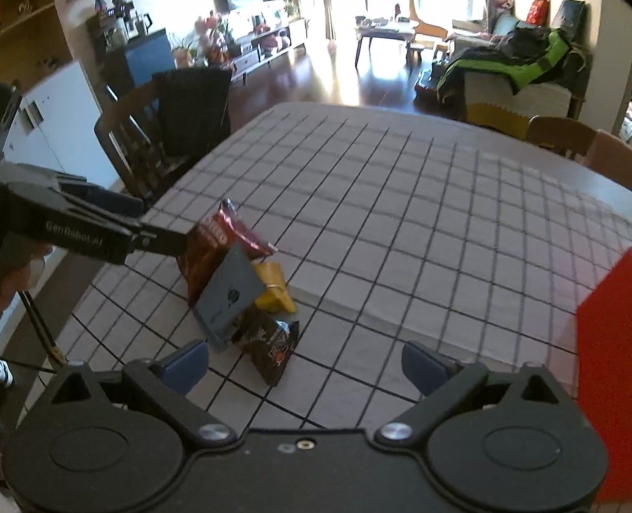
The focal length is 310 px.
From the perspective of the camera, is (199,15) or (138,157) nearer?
(138,157)

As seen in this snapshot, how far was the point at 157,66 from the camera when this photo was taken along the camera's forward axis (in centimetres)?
167.9

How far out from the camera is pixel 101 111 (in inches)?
57.03

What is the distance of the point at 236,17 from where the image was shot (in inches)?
100.99

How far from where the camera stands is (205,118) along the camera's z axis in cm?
102.0

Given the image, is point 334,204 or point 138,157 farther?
point 138,157

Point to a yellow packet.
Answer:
(274, 294)

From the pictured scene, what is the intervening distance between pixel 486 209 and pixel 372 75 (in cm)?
309.0

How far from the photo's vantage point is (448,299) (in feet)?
0.900

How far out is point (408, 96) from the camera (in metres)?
2.398

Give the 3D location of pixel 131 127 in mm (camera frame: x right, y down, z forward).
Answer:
(-1215, -880, 1671)

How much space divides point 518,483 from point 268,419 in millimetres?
219

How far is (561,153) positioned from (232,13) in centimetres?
341.7

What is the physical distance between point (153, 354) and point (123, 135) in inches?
79.41

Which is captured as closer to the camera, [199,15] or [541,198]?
[541,198]

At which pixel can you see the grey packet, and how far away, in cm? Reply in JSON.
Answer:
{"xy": [230, 296], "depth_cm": 25.3}

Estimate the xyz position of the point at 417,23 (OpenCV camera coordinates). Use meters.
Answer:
(1.263, -2.893, 2.854)

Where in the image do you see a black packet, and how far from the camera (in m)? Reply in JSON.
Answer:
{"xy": [272, 348], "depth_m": 0.229}

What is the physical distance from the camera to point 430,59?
3.080m

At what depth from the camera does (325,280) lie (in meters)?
0.301
